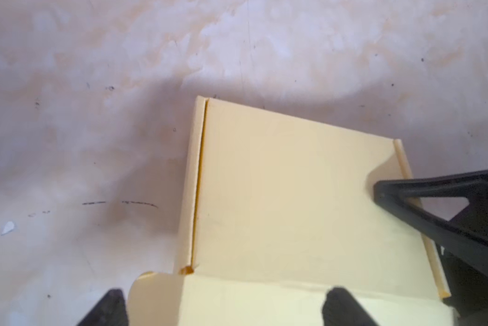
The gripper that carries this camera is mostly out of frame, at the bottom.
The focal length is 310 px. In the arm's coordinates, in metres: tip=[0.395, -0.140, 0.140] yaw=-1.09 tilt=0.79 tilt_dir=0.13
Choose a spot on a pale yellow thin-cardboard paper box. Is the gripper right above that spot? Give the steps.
Pale yellow thin-cardboard paper box: at (286, 232)
Where the gripper would land: (185, 280)
Gap right in the picture ≈ 0.059 m
Gap up in the picture ≈ 0.018 m
Picture right, in the arm's axes = (cos(yaw), sin(yaw)) = (cos(-1.09), sin(-1.09)) = (0.462, -0.887)
Picture up, in the arm's axes = (-sin(yaw), cos(yaw)) = (0.887, 0.462)
Move = gap right * picture right + gap up * picture up = 0.059 * (0.462, -0.887) + 0.018 * (0.887, 0.462) = (0.043, -0.044) m
New position = tip + move = (0.395, -0.140) + (0.043, -0.044) = (0.438, -0.184) m
Length of the move = sqrt(0.043^2 + (-0.044)^2) = 0.062 m
Lined up (within 0.02 m)? 0.062 >= 0.02, so no
